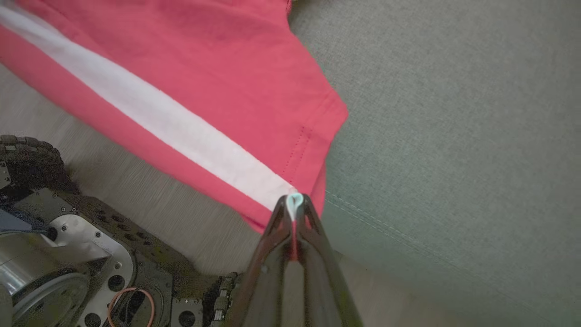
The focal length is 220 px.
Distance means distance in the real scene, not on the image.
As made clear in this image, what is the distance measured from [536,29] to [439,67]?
14.0cm

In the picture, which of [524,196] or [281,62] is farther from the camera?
[524,196]

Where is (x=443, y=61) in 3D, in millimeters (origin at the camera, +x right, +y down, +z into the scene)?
(137, -90, 197)

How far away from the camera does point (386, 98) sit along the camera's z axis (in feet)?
0.62

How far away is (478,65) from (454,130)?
70mm

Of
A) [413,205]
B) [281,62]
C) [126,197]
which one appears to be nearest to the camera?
[281,62]

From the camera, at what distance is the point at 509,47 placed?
208mm

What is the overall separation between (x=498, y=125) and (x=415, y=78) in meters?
0.09

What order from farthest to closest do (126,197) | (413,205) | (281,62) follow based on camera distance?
1. (126,197)
2. (413,205)
3. (281,62)

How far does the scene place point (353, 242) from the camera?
20.7 centimetres

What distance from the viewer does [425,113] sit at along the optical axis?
0.629 feet

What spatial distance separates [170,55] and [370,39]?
0.532 ft

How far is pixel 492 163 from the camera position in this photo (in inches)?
7.55

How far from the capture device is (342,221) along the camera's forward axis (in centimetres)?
19.9

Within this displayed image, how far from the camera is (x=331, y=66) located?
0.19 meters

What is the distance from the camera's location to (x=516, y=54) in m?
0.21

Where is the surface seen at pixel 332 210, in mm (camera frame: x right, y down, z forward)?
(37, 43, 198)

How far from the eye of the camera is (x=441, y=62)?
7.74 inches

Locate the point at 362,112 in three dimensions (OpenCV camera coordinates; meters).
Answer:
(0.061, -0.042, 0.190)

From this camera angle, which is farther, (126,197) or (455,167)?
(126,197)

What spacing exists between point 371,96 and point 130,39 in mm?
192
